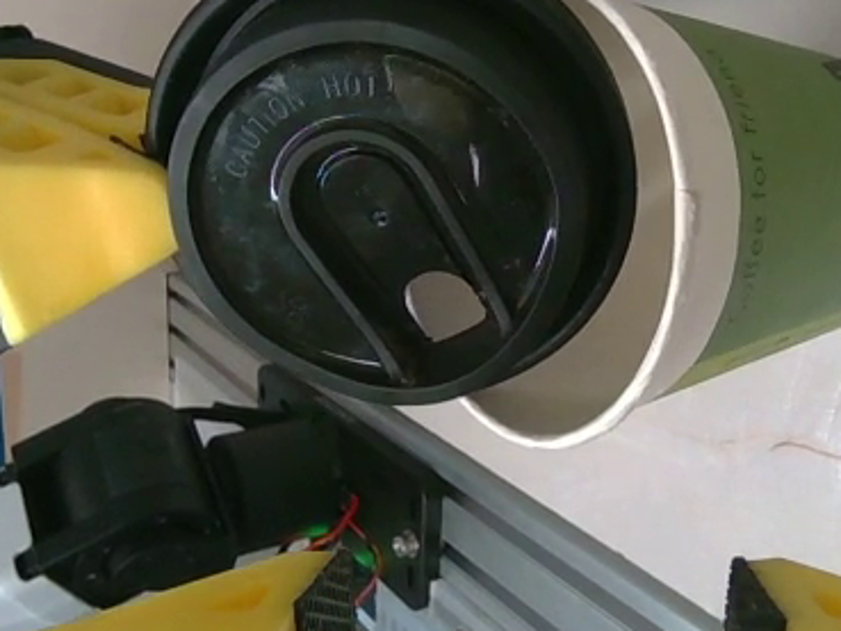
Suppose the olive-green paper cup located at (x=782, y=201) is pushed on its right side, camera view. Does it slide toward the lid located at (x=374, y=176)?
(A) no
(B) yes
(B)
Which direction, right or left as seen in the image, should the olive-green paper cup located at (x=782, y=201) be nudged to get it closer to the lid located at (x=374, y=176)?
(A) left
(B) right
(A)
